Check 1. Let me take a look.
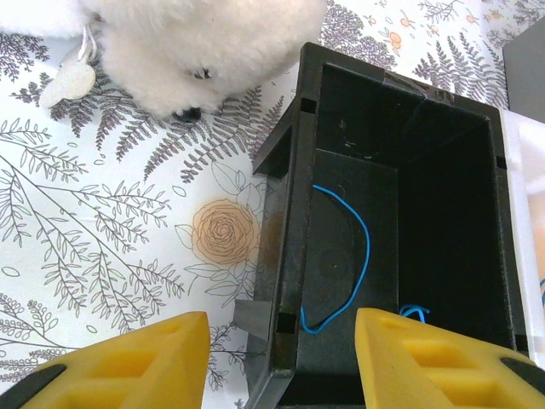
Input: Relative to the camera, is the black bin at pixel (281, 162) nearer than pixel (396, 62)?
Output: Yes
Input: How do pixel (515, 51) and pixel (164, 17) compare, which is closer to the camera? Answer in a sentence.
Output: Between pixel (515, 51) and pixel (164, 17), the one more in the foreground is pixel (164, 17).
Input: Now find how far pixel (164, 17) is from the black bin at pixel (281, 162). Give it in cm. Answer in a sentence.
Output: The black bin at pixel (281, 162) and pixel (164, 17) are 9.0 cm apart.
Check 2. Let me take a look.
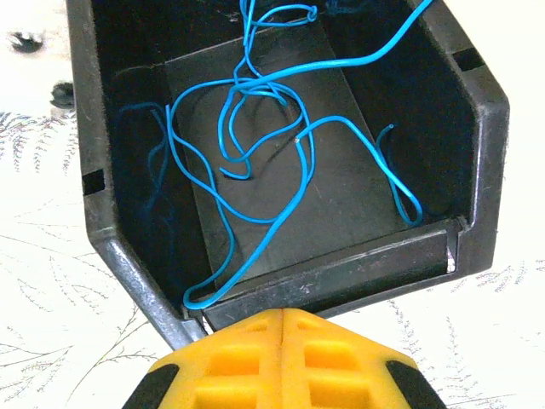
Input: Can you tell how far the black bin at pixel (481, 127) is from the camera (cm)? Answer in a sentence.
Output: The image puts the black bin at pixel (481, 127) at a depth of 9.1 cm.
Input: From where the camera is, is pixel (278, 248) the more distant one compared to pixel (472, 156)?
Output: Yes
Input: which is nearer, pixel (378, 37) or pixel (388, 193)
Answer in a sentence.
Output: Depth-wise, of pixel (378, 37) and pixel (388, 193), the nearer is pixel (378, 37).
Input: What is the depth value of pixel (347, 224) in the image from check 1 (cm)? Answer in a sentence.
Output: Pixel (347, 224) in the image from check 1 has a depth from the camera of 22.1 cm.
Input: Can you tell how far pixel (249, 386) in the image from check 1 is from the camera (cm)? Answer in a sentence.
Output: The camera sees pixel (249, 386) in the image from check 1 at a depth of 17.2 cm.
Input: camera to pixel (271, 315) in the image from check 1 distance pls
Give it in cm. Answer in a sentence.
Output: Pixel (271, 315) in the image from check 1 appears at a camera distance of 11.8 cm.
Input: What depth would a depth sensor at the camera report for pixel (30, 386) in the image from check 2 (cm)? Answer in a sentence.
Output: The estimated depth of pixel (30, 386) in the image from check 2 from the camera is 15.4 cm.
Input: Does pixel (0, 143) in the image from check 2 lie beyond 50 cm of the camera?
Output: No
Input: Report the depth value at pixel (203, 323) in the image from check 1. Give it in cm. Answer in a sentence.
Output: The z-distance from the camera to pixel (203, 323) in the image from check 1 is 9.0 cm.
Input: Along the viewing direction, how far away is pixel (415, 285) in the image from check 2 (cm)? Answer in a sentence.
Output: Measured from the camera, pixel (415, 285) in the image from check 2 is 11.8 cm away.
